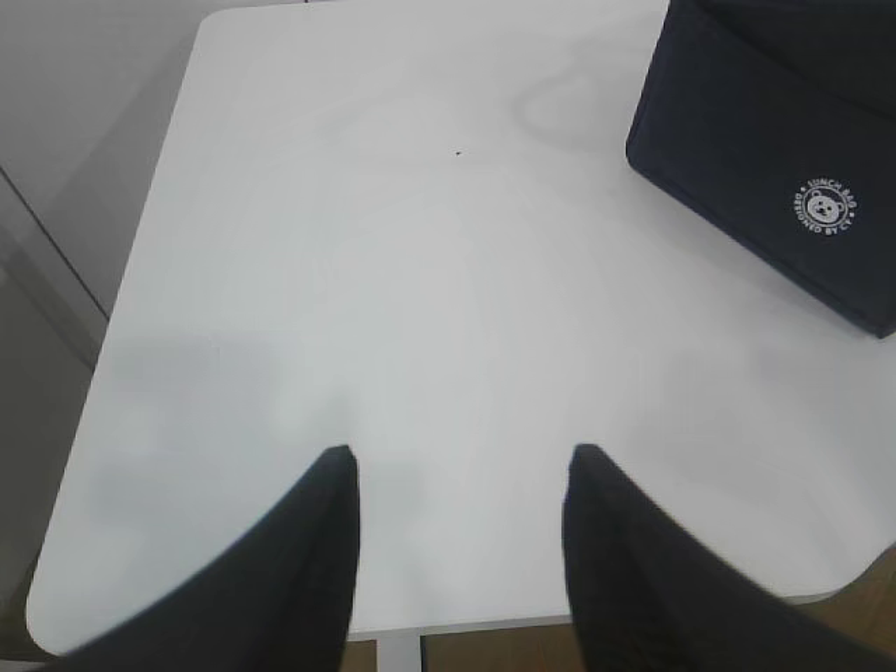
How wide is the white logo from the gripper's point of view in centimetres?
=> 3.0
What's the z-distance of the white logo from the camera in centimetres?
=> 35.5
